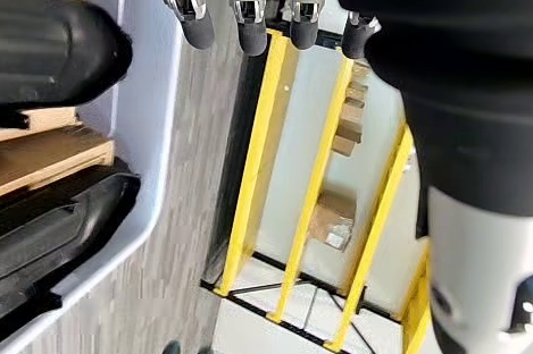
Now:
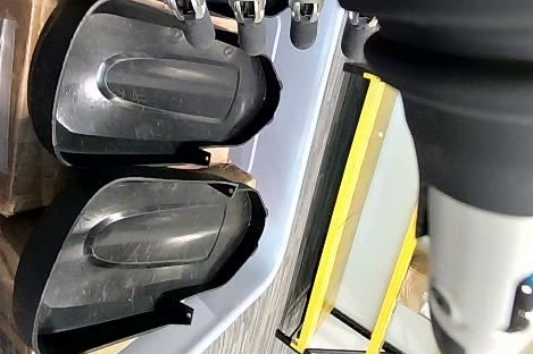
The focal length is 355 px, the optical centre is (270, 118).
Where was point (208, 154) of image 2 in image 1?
[30, 118]
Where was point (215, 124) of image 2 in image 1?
[44, 83]
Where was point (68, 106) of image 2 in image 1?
out of view
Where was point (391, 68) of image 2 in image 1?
on the gripper
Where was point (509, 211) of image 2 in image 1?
on the gripper
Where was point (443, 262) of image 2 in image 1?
on the gripper
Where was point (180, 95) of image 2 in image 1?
out of view
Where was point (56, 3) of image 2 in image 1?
out of view
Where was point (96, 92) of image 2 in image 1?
out of view
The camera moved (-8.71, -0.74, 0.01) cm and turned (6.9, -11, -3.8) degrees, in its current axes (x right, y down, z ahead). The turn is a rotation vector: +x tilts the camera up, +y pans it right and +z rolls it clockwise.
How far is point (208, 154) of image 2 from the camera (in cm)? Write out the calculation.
Match in image 1: (30, 118)
Lens distortion: small
Without the rotation = (30, 118) rotated by (-6.9, 11, 3.8) degrees = (117, 147)
Disparity in x = 117 - 208 = -91 px
Pixels from centre = 117 - 270 = -153 px
Depth = (focal length * move right - pixels from centre * move ahead) / disparity = (355 * (-8.71) - (-153) * 0.01) / (-91) = (-3092.05 - (-1.53)) / (-91) = -3090.52 / (-91) = 34.0 cm
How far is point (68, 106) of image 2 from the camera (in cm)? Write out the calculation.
Match in image 1: out of view, so can't triangulate
Depth by eye: about 26.5 cm
